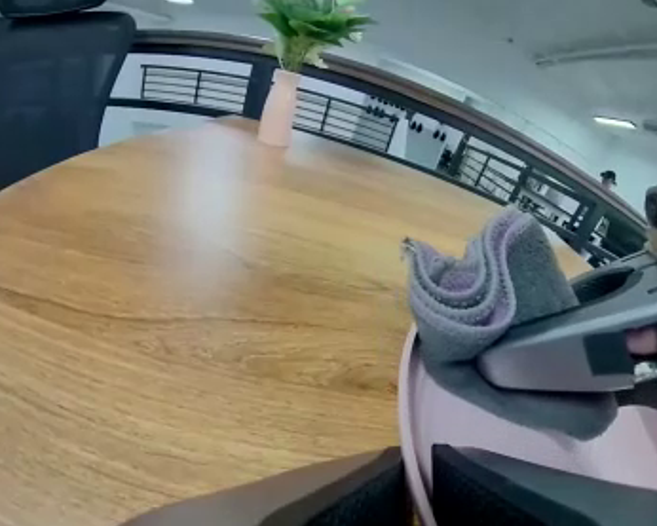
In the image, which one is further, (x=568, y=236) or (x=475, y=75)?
(x=475, y=75)

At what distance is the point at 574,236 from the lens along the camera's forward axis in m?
0.855

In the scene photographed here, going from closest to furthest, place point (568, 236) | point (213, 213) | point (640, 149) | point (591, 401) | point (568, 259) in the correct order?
1. point (591, 401)
2. point (213, 213)
3. point (568, 259)
4. point (568, 236)
5. point (640, 149)

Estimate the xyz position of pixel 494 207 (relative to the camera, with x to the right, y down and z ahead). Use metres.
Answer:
(0.437, -0.163, 0.683)

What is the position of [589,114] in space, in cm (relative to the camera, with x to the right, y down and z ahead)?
(470.8, -314.9, 379.4)

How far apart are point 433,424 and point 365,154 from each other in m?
0.710

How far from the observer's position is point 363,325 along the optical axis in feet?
0.570

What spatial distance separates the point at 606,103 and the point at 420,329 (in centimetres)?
653.5

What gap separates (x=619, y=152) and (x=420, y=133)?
4.139 metres

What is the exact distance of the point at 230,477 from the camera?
0.090 meters

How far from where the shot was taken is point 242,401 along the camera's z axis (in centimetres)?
11.8

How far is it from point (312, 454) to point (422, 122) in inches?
257.39

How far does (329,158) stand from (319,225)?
0.321m

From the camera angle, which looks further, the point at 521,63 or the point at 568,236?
the point at 521,63

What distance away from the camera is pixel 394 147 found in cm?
543.4

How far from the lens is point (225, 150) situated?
1.426 feet

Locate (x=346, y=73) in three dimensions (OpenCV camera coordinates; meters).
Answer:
(0.026, -0.541, 0.765)

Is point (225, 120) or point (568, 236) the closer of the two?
point (225, 120)

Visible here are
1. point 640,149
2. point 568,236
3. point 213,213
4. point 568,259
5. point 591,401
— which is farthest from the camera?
point 640,149

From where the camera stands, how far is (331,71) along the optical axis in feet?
2.518

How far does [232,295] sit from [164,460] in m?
0.099

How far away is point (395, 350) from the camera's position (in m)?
0.160

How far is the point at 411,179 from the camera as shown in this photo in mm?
627
